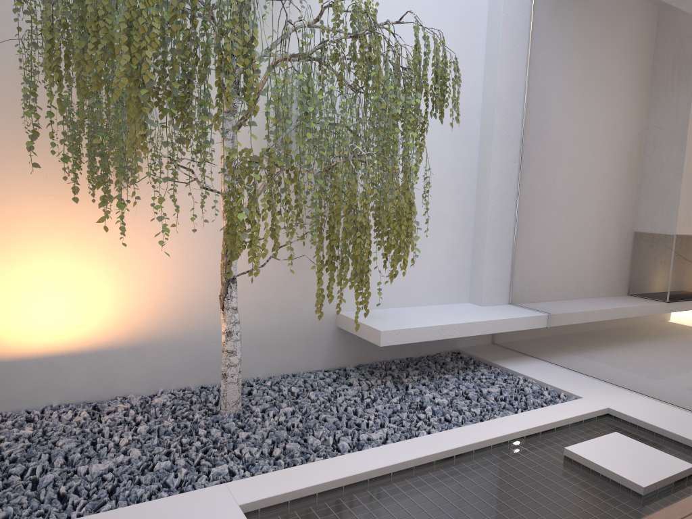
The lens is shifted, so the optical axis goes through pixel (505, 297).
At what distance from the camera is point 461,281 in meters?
4.75

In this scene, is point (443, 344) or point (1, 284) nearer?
point (1, 284)

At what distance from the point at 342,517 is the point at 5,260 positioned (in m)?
2.32

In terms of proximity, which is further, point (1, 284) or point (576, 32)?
point (576, 32)

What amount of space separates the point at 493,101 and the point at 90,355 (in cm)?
316

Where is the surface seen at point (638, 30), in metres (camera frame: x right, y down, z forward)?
(0.84, -1.76, 3.73)

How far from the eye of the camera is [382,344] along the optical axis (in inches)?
142

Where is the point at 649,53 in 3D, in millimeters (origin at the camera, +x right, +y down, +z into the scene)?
(899, -1582, 3672)

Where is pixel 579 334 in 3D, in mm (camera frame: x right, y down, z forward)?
(555, 271, 4248)

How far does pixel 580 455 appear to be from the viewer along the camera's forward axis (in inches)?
111

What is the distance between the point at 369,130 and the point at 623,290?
2022mm

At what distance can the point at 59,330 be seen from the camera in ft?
10.2

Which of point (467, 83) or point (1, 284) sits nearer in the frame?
point (1, 284)

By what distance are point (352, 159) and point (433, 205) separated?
1.76 meters

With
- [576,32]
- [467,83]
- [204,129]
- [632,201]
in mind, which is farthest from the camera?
[467,83]

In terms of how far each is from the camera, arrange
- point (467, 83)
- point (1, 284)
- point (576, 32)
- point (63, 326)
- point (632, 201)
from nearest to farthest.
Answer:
point (1, 284)
point (63, 326)
point (632, 201)
point (576, 32)
point (467, 83)

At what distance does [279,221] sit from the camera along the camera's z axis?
2.37m

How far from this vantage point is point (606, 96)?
396 cm

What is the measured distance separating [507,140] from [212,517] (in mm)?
3405

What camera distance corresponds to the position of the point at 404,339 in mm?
3699

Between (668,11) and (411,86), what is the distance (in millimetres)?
1730

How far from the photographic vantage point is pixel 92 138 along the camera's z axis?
2.50m

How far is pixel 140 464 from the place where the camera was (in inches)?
98.9
